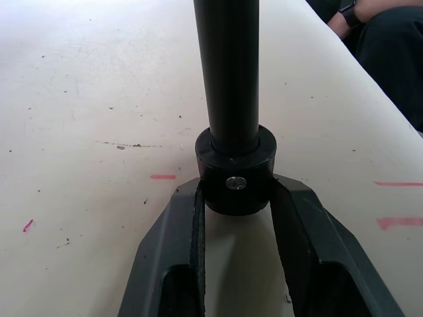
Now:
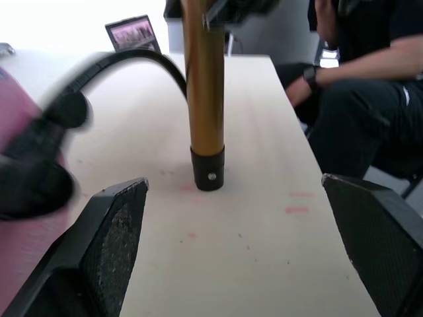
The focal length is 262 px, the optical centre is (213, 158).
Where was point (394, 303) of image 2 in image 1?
on the gripper
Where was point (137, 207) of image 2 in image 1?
on the gripper
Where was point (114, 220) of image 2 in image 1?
on the gripper
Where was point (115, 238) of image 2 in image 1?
on the gripper
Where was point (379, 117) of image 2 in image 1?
out of view
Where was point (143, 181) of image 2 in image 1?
on the gripper
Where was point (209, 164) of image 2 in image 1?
moved
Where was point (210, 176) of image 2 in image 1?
moved
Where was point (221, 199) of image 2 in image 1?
hidden
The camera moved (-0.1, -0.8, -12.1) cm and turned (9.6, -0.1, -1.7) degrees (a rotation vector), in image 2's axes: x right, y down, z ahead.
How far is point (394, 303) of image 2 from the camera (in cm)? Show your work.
Same point in image 1: it moves with the camera, so can't triangulate
Estimated depth: about 6.4 cm
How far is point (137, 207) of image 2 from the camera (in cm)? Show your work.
Same point in image 1: it moves with the camera, so can't triangulate
Estimated depth: about 9.0 cm
